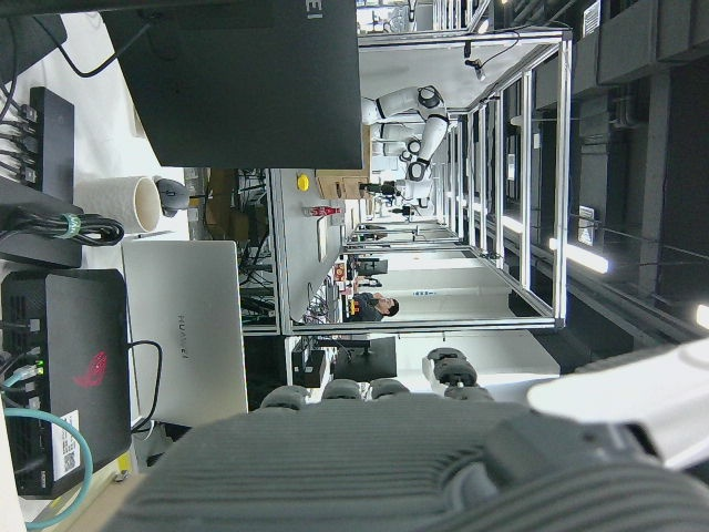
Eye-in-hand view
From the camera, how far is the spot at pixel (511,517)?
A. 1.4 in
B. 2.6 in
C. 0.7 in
B

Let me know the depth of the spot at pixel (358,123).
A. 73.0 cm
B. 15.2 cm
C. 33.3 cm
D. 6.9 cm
A

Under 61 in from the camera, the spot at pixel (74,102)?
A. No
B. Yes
B

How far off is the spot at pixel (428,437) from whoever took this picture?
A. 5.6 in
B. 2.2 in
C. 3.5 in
C

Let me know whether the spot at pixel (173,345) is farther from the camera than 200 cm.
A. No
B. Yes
A

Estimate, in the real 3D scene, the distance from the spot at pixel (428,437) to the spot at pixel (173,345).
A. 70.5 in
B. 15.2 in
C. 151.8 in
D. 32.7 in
D

